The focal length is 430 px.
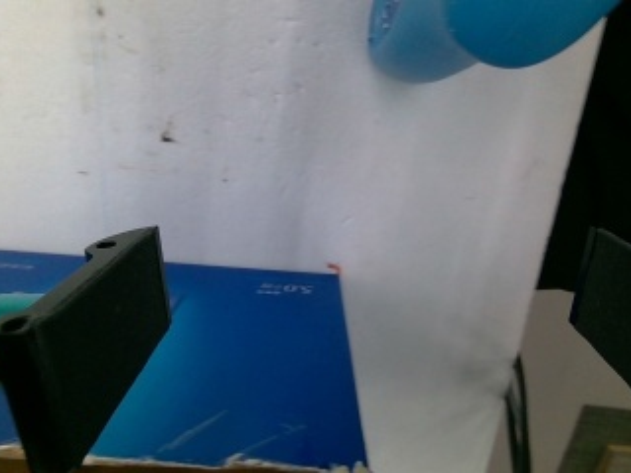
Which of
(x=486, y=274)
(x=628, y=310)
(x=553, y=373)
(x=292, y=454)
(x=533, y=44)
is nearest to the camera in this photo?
(x=628, y=310)

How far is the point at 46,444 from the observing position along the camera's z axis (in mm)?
62

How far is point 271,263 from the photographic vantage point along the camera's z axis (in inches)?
11.42

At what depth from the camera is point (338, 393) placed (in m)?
0.174

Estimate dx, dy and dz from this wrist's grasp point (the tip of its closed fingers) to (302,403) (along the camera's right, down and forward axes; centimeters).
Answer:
(-1.9, 6.3, 5.5)

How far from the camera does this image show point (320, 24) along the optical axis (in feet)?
0.807

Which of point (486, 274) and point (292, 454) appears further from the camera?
point (486, 274)

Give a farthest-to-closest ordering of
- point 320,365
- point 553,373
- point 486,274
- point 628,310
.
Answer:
point 553,373, point 486,274, point 320,365, point 628,310

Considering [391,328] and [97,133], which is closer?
[97,133]

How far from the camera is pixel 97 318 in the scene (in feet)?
0.235

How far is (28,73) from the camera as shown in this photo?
9.93 inches

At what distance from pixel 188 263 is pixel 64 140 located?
105 millimetres

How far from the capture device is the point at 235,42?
24.8cm

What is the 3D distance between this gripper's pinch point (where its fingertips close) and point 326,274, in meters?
0.181

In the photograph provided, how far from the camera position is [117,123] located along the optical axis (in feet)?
0.857

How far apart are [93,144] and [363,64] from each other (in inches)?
6.72

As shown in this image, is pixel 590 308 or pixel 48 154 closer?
pixel 590 308

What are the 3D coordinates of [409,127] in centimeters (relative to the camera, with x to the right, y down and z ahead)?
(5.8, -6.8, 26.4)

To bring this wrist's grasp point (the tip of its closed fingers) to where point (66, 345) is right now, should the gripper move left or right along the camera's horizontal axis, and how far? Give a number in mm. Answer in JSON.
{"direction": "left", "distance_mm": 50}

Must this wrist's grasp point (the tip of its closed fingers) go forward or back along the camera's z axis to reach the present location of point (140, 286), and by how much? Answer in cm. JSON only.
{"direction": "back", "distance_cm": 2.4}

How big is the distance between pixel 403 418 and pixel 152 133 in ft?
0.898

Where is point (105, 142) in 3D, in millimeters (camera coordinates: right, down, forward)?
(-128, -57, 265)

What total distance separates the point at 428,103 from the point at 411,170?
0.138ft

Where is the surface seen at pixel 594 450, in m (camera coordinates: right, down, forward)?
(0.761, 0.584, 1.129)

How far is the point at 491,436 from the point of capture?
340 millimetres

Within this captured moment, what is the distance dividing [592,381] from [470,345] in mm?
1000

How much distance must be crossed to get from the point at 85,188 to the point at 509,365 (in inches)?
12.70
